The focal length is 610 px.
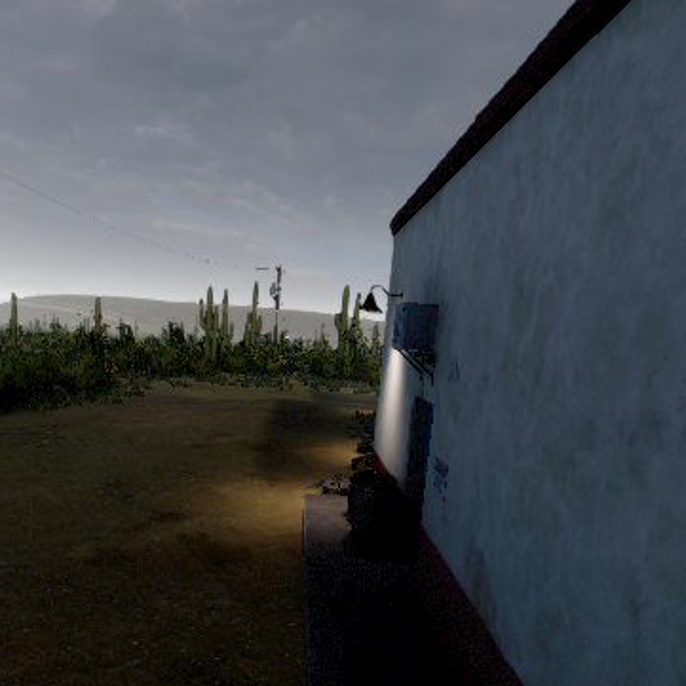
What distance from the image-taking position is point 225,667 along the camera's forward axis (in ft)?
16.1

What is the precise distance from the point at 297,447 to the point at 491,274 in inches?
410

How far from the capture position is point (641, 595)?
2.62 metres

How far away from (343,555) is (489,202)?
4719 mm

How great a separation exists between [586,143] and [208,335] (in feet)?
177

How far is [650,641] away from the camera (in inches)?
98.3

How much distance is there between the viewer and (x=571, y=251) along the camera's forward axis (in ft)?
12.8

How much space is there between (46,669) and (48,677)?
122mm

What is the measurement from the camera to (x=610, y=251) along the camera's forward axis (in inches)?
134

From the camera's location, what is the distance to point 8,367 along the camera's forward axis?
17676 mm

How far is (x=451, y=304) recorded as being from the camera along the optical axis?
678 cm

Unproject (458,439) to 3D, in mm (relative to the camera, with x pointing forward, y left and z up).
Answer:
(5843, -1124, -969)

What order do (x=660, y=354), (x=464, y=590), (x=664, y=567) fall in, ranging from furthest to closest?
(x=464, y=590) > (x=660, y=354) > (x=664, y=567)

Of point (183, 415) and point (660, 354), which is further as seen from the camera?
point (183, 415)

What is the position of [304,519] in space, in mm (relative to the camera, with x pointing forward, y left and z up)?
(9203, 593, -2801)

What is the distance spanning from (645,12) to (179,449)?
12171 millimetres

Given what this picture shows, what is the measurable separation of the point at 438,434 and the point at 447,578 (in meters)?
1.64

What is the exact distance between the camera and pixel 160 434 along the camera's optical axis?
1540 centimetres

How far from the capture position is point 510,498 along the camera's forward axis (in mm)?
4326

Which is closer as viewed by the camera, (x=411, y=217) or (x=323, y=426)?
(x=411, y=217)

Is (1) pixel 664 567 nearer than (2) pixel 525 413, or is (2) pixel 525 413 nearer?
(1) pixel 664 567

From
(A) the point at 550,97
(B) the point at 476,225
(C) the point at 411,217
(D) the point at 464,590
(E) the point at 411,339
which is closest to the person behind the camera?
(A) the point at 550,97

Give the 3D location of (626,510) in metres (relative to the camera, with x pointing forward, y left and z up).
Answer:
(2.85, -1.36, -0.81)
